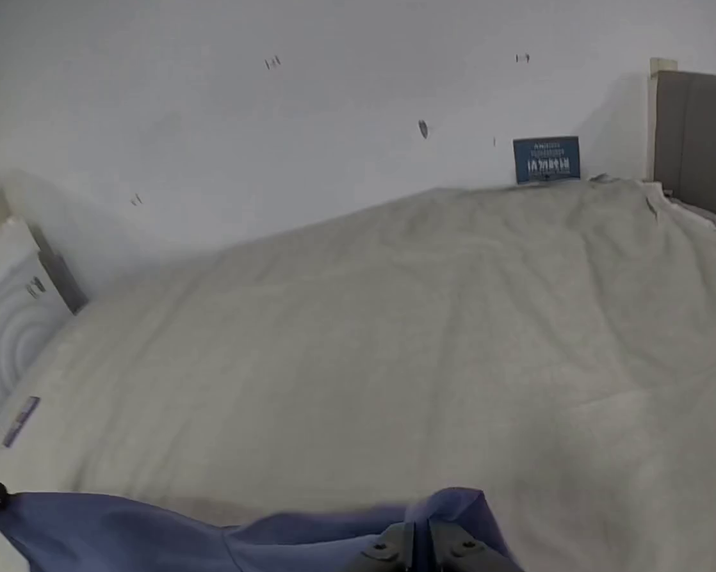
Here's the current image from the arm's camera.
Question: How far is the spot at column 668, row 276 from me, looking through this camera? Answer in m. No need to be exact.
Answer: Close to 0.37 m.

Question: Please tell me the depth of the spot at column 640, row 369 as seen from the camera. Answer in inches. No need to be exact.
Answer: About 11 in.

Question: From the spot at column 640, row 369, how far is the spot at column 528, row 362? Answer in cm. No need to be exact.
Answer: Best guess: 12 cm.

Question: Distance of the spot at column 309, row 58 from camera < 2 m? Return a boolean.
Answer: True

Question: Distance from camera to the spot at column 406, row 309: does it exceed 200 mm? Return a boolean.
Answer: True

